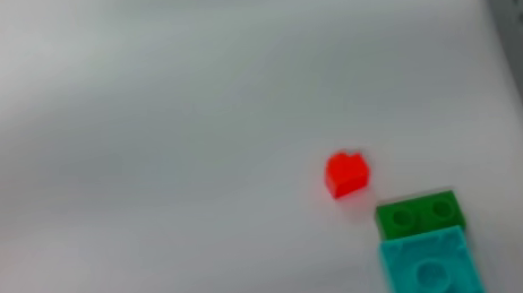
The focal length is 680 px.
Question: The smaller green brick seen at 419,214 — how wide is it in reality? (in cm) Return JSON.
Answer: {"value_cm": 1.4}

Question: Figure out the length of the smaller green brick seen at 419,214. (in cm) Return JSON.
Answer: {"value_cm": 3.2}

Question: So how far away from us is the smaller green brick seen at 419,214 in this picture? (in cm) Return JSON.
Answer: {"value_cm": 27.4}

